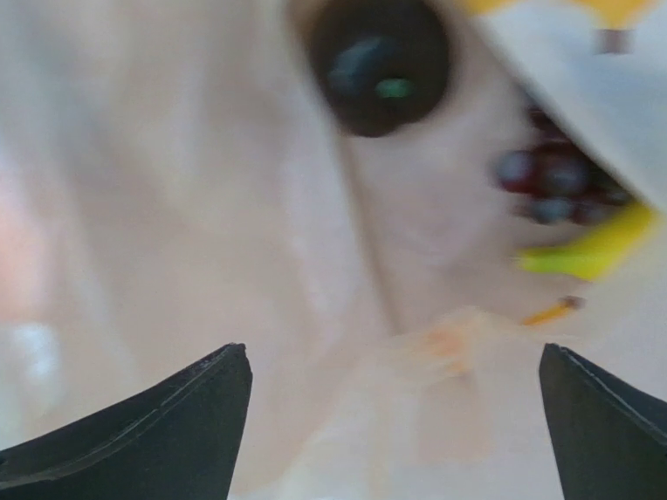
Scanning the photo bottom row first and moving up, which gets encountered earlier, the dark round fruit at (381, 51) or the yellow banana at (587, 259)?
The yellow banana

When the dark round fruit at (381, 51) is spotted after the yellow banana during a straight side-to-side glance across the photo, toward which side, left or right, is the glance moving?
Left

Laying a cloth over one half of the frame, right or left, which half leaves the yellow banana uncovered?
Left

